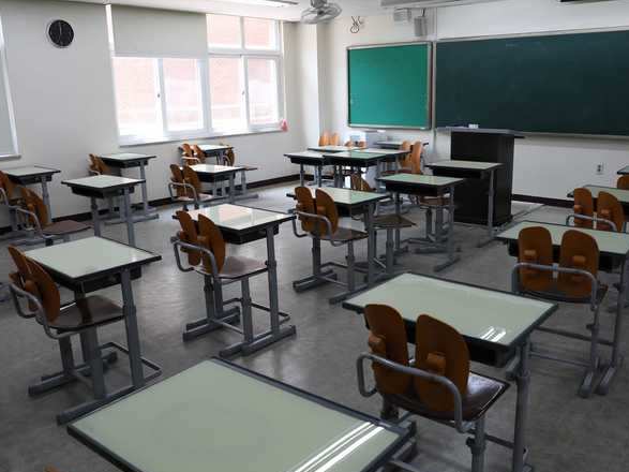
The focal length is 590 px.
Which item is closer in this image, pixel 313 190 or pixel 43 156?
pixel 313 190

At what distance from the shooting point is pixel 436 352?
193 centimetres

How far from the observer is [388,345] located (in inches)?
81.4

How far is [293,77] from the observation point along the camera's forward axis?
34.0ft

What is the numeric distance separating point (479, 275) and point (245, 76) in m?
6.09

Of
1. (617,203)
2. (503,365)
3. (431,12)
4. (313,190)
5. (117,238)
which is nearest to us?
(503,365)

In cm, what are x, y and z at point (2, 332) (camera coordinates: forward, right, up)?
(428, -223, -69)

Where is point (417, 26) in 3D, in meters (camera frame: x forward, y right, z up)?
(8.62, 1.53, 3.11)

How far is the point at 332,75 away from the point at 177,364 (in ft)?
24.8

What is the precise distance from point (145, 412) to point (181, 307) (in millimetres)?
2996

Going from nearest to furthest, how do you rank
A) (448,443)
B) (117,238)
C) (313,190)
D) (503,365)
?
(503,365) → (448,443) → (313,190) → (117,238)

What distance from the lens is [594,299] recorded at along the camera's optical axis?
2.97 meters

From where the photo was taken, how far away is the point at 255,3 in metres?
7.66

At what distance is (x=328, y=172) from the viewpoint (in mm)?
9439

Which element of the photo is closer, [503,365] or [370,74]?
[503,365]

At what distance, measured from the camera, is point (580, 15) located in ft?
23.7

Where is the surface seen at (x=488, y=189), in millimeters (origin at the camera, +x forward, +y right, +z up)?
(6594, 1968, 529)

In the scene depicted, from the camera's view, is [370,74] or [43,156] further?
[370,74]

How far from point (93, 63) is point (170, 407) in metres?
7.18

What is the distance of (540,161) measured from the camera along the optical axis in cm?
794

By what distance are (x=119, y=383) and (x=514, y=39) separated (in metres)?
6.72

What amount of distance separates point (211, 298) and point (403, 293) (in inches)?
76.7

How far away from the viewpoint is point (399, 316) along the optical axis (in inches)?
78.6
